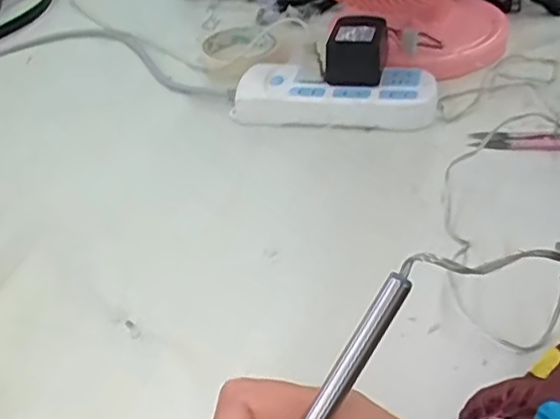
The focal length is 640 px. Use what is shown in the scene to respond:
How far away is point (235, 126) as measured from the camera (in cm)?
61.2

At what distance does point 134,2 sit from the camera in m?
0.948

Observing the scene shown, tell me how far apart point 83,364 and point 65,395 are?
0.80 inches

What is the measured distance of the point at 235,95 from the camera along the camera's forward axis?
61.9 cm

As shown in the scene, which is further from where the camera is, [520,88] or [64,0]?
[64,0]

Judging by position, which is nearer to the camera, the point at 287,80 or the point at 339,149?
the point at 339,149

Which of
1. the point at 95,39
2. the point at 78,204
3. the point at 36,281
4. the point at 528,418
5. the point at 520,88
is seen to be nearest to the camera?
the point at 528,418

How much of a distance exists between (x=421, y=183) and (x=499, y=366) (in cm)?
18.1

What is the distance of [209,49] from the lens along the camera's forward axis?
73.5 cm

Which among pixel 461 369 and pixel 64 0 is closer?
pixel 461 369

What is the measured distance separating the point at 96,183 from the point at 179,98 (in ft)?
0.507

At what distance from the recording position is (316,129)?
1.911 ft

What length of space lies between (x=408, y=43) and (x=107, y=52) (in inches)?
13.35

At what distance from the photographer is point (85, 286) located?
457 millimetres

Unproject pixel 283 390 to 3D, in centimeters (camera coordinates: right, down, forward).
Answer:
(0.1, 6.2, 22.3)

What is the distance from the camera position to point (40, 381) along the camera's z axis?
1.325ft

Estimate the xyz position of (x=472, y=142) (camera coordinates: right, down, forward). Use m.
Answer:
(0.167, -0.059, 0.550)

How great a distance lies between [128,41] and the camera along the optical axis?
774 millimetres

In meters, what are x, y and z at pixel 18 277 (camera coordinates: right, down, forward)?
(-0.181, 0.047, 0.459)

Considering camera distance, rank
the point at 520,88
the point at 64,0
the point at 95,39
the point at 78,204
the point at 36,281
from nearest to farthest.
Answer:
the point at 36,281, the point at 78,204, the point at 520,88, the point at 95,39, the point at 64,0

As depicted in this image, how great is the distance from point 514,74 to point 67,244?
0.433 meters

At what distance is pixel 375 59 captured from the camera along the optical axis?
57.8 centimetres

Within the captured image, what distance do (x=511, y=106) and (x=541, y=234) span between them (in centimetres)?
16.6
